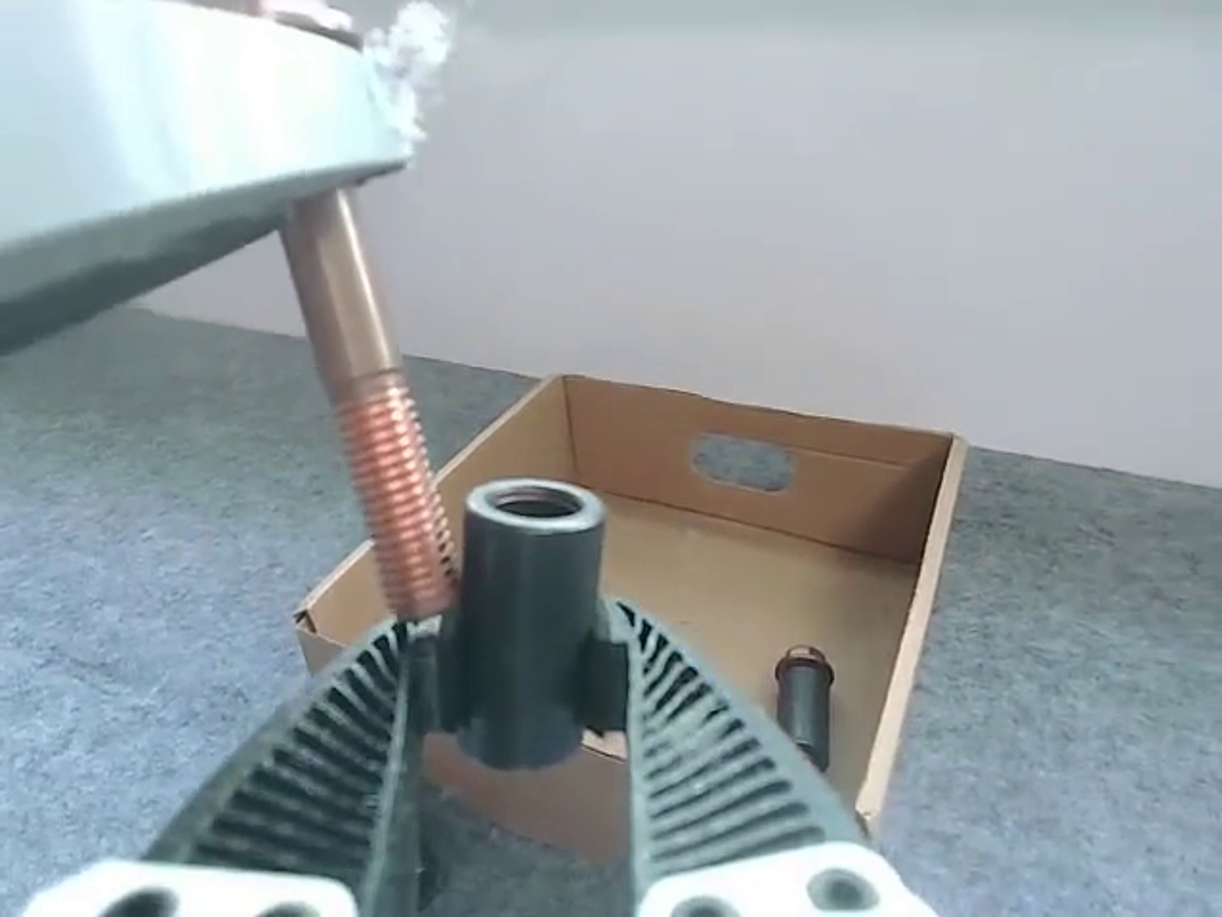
1. teleop here, will the sleeve located at x=526, y=614 fit between the pads at 0.01 m open? Answer in JSON.
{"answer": false}
